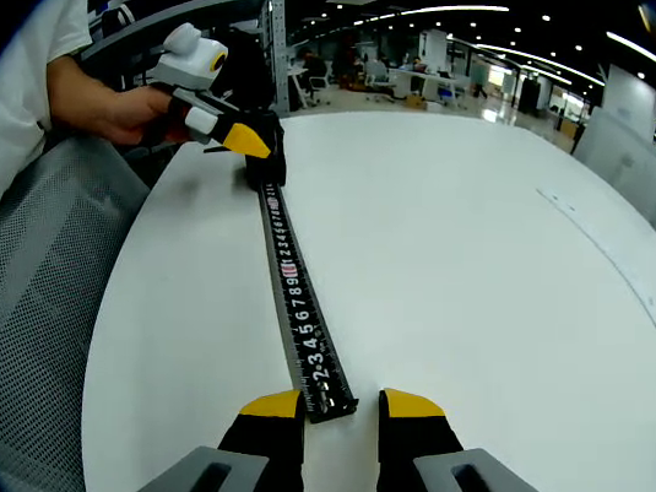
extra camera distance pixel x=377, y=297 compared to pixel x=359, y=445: 0.069 m
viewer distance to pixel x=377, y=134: 0.456 m
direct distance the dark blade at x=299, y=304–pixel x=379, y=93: 5.238 m
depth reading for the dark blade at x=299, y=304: 0.161 m
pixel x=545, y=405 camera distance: 0.093 m
